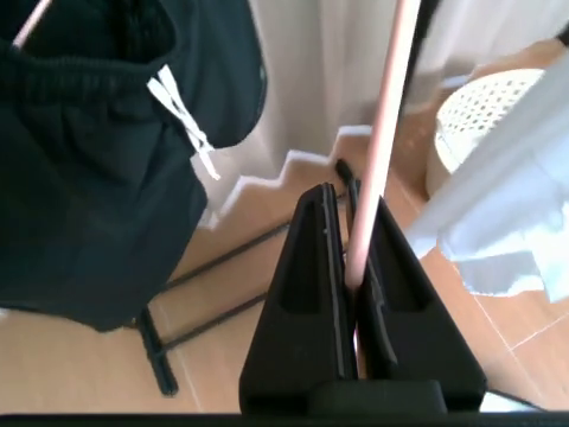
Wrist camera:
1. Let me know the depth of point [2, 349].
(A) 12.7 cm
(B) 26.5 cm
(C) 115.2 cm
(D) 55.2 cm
(C) 115.2 cm
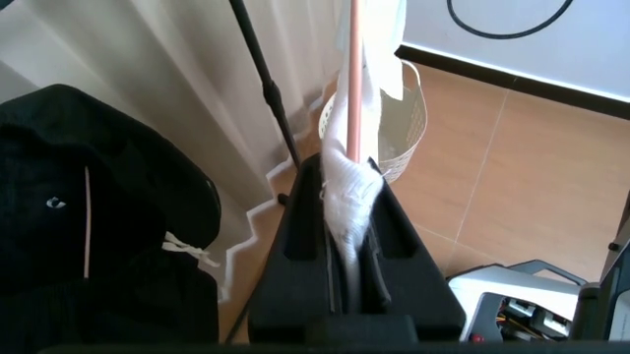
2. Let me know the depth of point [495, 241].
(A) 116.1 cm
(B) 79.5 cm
(A) 116.1 cm
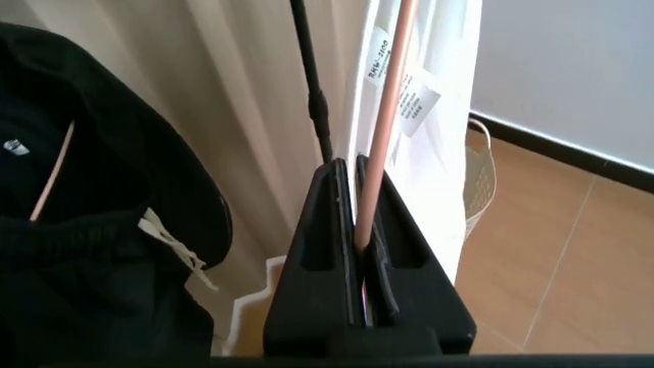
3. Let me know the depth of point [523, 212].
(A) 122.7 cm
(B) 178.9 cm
(A) 122.7 cm
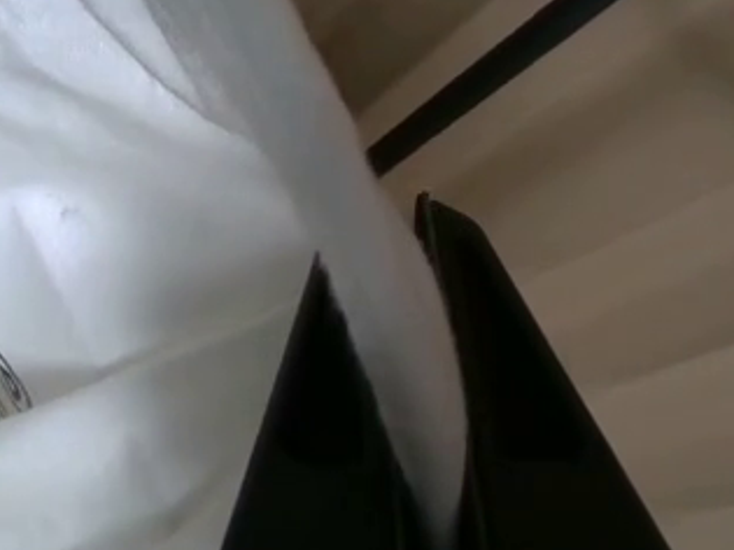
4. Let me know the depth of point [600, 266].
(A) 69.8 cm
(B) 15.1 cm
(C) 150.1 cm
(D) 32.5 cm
(A) 69.8 cm
